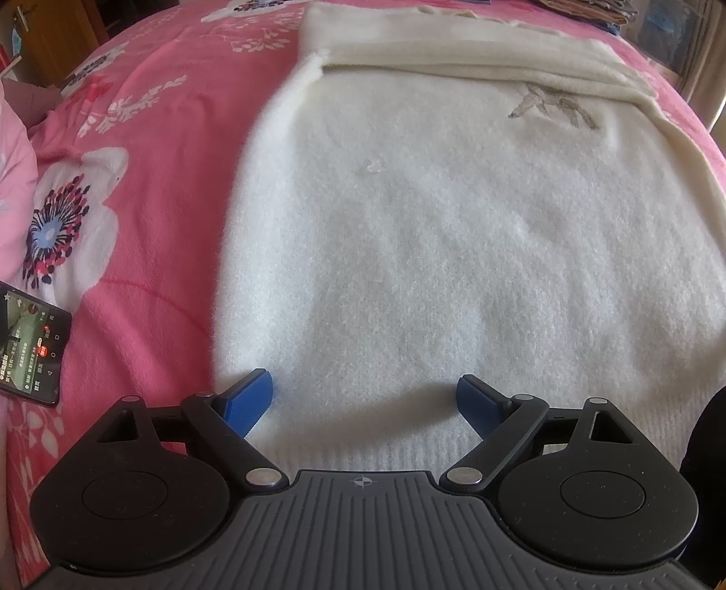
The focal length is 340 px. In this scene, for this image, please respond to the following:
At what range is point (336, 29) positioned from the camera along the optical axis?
0.261m

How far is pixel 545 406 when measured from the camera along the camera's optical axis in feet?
0.289

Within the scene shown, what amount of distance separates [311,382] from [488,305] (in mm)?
95

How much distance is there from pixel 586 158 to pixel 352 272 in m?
0.207

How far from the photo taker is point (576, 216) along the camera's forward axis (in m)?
0.185

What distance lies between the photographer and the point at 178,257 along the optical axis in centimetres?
18.3

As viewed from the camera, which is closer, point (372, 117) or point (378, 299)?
point (378, 299)

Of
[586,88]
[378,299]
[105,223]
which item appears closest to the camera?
[378,299]

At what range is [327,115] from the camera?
22.2 centimetres

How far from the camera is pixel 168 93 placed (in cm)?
28.0

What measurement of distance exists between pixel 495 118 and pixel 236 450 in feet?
0.899

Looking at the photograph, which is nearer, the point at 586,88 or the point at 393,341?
the point at 393,341

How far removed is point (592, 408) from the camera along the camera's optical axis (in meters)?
0.080

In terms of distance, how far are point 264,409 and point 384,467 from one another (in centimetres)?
5.9

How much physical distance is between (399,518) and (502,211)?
182mm

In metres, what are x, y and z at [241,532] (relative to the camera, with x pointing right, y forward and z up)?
(-0.021, 0.045, -0.039)

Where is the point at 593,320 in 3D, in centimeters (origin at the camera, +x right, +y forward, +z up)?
(13.0, 16.0, -1.2)

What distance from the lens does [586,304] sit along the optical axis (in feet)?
0.536

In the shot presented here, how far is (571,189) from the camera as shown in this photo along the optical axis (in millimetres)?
194

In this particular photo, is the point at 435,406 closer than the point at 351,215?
Yes

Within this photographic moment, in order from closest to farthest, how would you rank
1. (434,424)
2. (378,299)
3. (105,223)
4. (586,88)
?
(434,424) → (378,299) → (105,223) → (586,88)

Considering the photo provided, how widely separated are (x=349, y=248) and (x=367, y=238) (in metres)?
0.011

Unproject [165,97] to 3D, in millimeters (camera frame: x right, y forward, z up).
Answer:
(-217, 277, 221)
